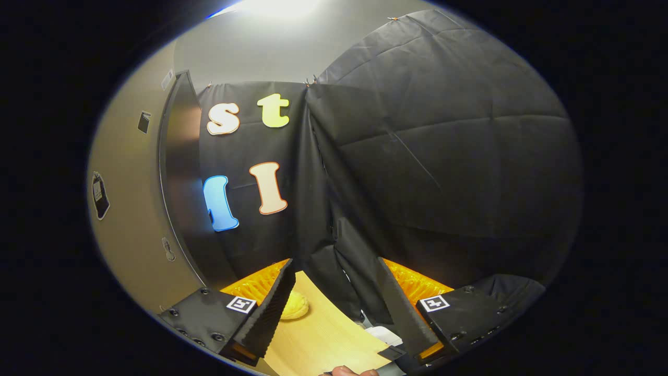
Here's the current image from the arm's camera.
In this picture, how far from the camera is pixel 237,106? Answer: approximately 27.2 in
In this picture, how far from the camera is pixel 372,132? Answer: approximately 22.0 in
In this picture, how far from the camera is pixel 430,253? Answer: approximately 17.8 in
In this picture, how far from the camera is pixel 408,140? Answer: approximately 17.5 in
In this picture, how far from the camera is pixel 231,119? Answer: approximately 26.7 in
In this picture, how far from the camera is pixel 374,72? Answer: approximately 17.8 in
